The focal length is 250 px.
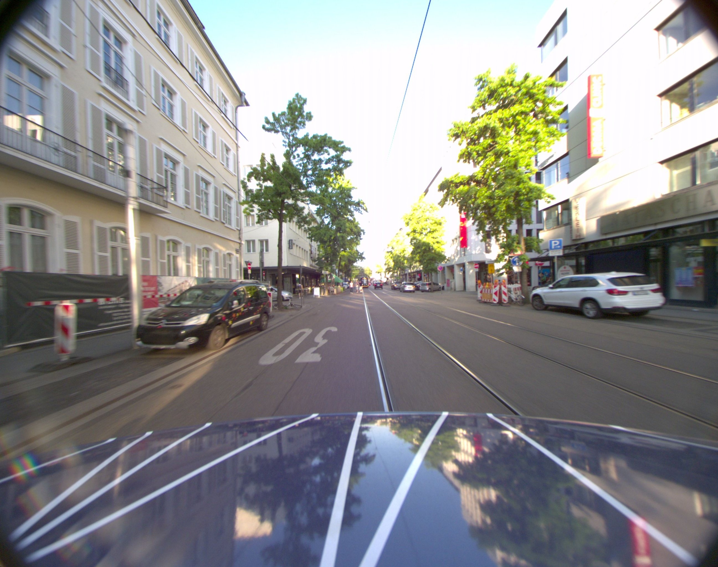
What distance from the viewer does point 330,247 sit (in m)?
34.4

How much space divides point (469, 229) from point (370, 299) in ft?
52.8

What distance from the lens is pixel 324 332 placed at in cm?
855

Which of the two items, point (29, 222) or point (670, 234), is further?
point (670, 234)

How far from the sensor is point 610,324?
29.8 ft

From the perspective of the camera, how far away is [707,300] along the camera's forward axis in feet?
33.7

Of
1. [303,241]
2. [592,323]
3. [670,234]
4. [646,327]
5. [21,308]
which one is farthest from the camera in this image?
[303,241]

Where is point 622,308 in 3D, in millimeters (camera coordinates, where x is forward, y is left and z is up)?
(8782, -9145, -752)

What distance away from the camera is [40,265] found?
7.39 meters

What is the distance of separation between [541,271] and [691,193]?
22239mm

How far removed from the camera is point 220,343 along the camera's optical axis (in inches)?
260

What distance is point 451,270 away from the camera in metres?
40.0

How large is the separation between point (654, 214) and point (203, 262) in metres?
23.2

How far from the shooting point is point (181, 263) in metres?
12.9

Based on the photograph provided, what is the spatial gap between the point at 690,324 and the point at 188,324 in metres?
15.0

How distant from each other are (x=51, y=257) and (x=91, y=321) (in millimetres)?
2154

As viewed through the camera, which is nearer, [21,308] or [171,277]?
[21,308]

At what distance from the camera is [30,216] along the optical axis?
24.2ft

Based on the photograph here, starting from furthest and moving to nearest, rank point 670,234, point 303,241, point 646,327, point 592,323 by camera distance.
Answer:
point 303,241
point 670,234
point 592,323
point 646,327

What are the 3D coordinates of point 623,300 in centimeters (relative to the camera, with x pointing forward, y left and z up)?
(881, -918, -49)

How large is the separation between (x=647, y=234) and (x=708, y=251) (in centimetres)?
246

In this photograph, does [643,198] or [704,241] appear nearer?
[704,241]

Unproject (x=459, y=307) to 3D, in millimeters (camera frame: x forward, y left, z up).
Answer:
(15481, -6101, -1292)
